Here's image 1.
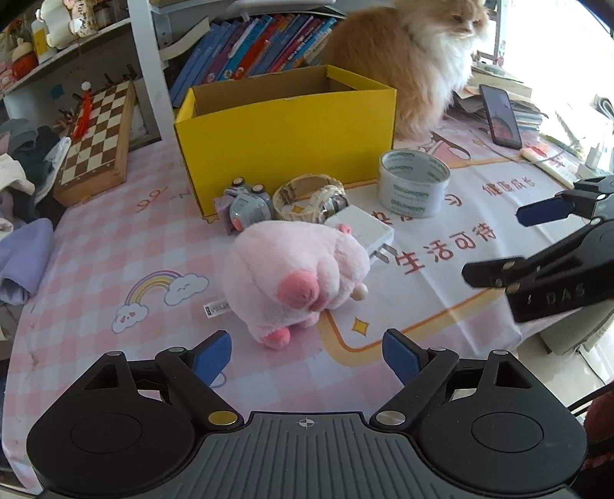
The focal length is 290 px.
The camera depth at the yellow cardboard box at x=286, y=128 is 27 cm.
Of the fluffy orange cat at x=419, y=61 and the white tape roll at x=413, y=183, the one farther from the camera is the fluffy orange cat.
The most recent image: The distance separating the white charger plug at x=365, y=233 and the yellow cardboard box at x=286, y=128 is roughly 13 cm.
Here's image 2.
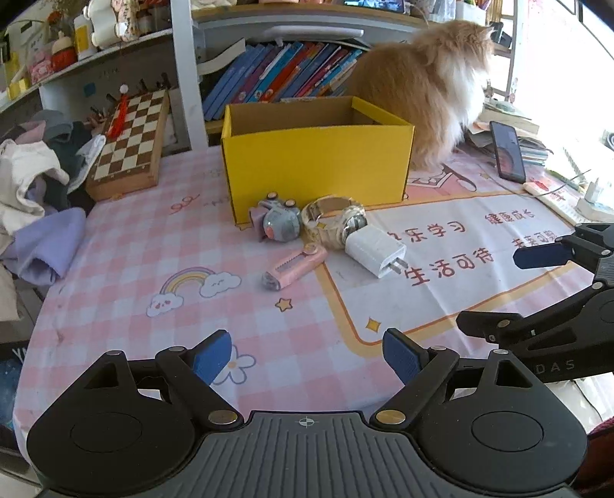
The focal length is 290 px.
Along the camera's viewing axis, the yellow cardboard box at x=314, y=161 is 32 cm out.
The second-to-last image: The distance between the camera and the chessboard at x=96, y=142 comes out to 38 cm.
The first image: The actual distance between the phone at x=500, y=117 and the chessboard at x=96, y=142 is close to 80 cm.
